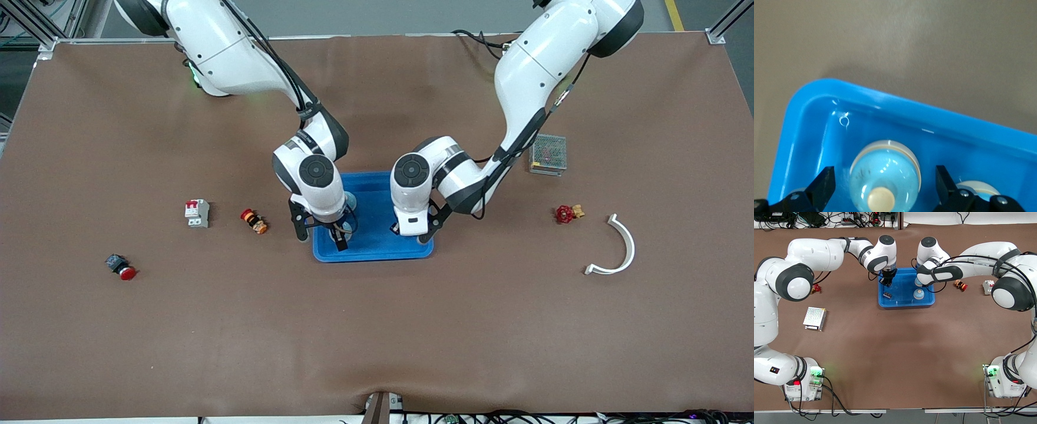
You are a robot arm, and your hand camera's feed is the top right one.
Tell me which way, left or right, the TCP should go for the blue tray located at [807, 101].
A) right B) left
B)
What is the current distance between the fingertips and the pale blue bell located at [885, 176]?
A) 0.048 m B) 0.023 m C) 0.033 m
A)
